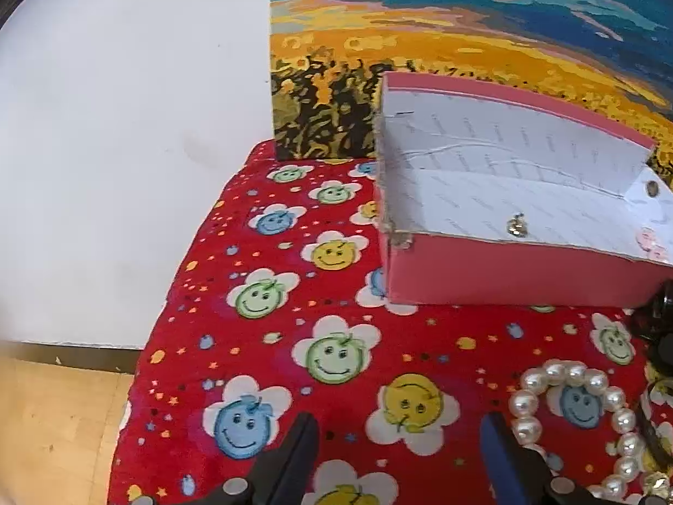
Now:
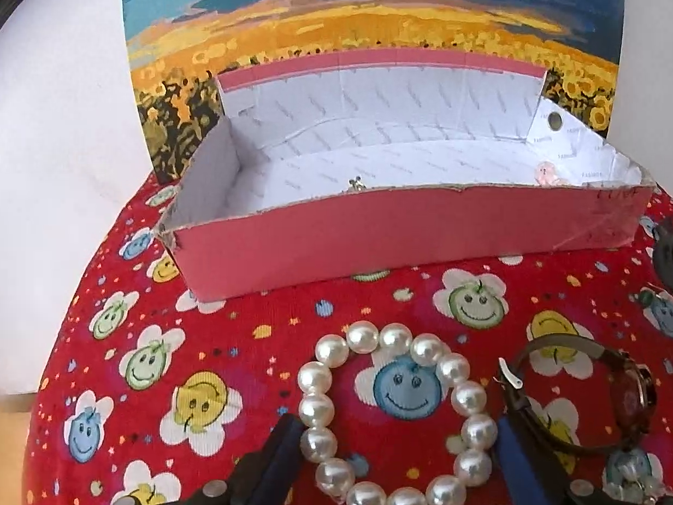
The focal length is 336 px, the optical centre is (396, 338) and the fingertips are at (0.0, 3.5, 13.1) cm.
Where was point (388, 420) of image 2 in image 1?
[571, 428]
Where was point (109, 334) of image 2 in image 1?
[265, 315]
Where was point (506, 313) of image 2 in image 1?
[633, 355]
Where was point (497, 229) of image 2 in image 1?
[628, 288]
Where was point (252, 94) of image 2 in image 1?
[414, 100]
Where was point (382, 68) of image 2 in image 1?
[532, 110]
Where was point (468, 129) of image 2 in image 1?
[582, 179]
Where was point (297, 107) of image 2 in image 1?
[451, 125]
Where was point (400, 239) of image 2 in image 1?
[570, 285]
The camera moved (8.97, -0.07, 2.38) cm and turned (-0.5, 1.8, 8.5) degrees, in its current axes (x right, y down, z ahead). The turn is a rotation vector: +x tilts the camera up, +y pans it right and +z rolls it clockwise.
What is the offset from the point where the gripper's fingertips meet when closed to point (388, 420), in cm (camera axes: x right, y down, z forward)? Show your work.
Same point in image 1: (571, 428)
Lens distortion: too large to triangulate
Depth by eye: about 12.2 cm
Right of the camera = (x - centre x) * depth / focal length = (388 - 396) * 12.2 / 336 = -0.3 cm
Down from the camera = (y - centre y) * depth / focal length = (420 - 338) * 12.2 / 336 = 3.0 cm
Offset = (right, down, depth) - fingertips = (-0.3, 3.0, 12.2) - (0.0, 3.5, 13.1) = (-0.3, -0.5, -0.9) cm
Is that point where the fingertips would close? yes
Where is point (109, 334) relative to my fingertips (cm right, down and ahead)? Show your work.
Same point in image 1: (265, 315)
Lens distortion: too large to triangulate
Depth by eye: about 14.1 cm
Right of the camera: about -16.5 cm
Down from the camera: about -0.2 cm
Offset = (right, down, depth) - fingertips = (-16.5, -0.2, 14.1) - (0.0, 3.5, 13.1) = (-16.5, -3.7, 1.0) cm
Is that point where the fingertips would close? no
